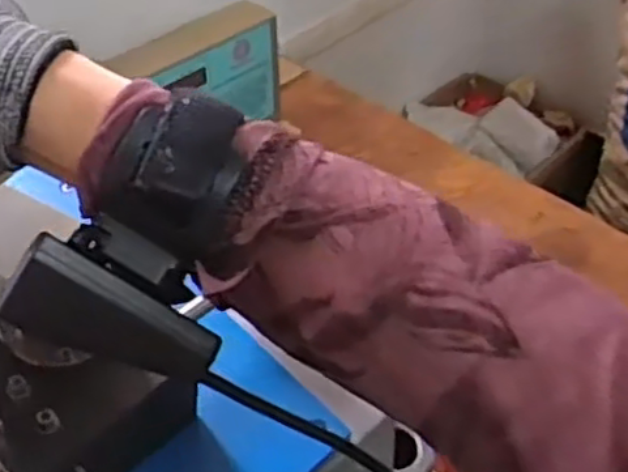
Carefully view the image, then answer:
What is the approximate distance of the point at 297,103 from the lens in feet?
3.73

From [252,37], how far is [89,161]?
709 millimetres

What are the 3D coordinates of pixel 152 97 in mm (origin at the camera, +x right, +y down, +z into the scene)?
(-50, -43, 257)

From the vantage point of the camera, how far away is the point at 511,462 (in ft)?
0.83

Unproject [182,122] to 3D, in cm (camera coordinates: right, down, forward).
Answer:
(-3.9, -3.4, 24.9)

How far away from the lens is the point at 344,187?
0.856 ft

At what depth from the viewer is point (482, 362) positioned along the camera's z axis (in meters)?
0.25

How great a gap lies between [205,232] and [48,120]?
0.06 m

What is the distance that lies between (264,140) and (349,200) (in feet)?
0.10

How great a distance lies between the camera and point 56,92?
25.1 cm

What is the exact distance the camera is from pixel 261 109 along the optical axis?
102.4 cm

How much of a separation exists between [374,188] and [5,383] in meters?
0.27

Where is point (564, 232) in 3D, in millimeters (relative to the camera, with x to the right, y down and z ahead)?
(265, -6, 940)

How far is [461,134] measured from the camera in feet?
5.89

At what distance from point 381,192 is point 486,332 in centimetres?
5.1

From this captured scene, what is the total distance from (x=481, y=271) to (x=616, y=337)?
0.04 metres

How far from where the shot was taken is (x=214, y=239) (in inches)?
10.18

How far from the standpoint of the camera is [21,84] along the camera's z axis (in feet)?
0.81
